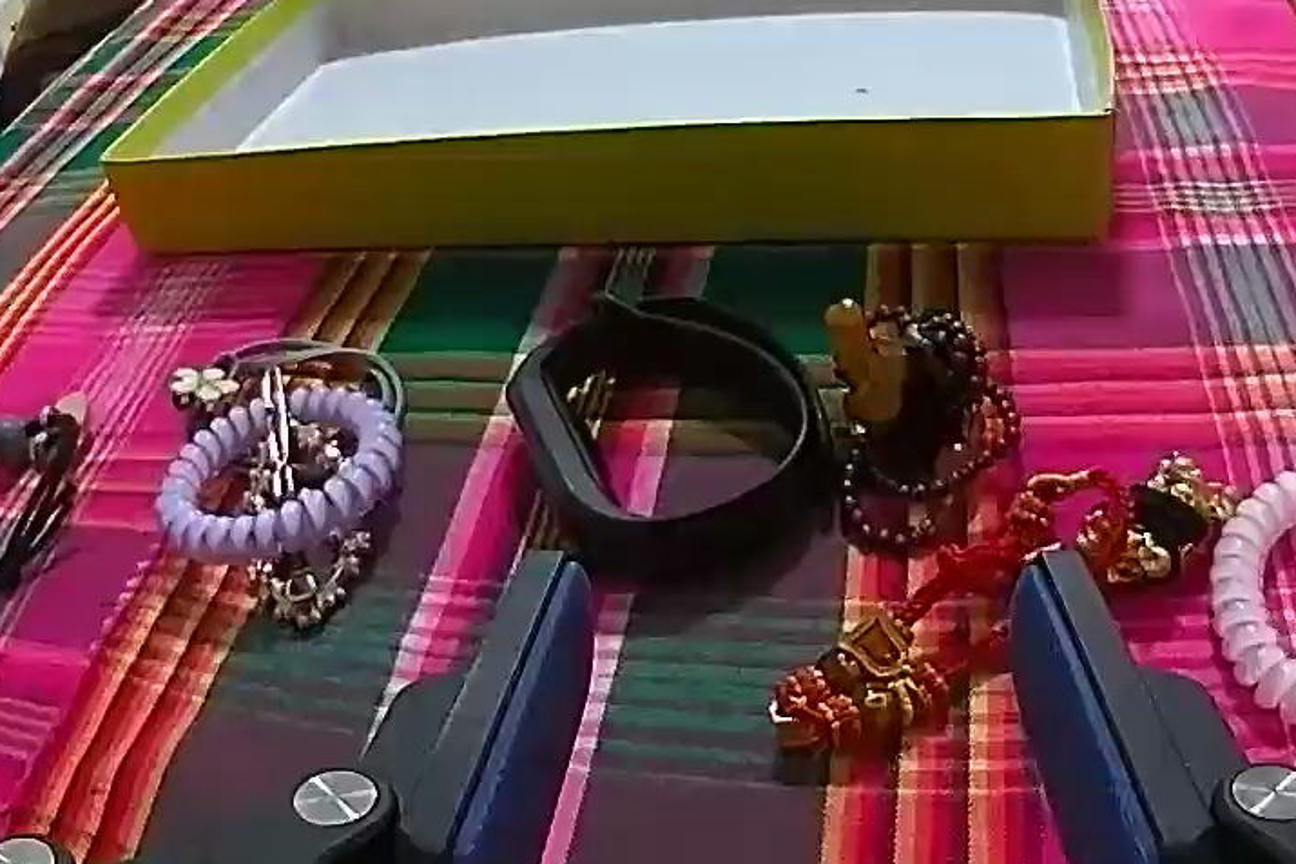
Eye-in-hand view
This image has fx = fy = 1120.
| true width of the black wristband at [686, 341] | 5 cm |
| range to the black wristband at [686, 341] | 22 cm |
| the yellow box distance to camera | 33 cm |
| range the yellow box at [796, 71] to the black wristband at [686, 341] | 14 cm |
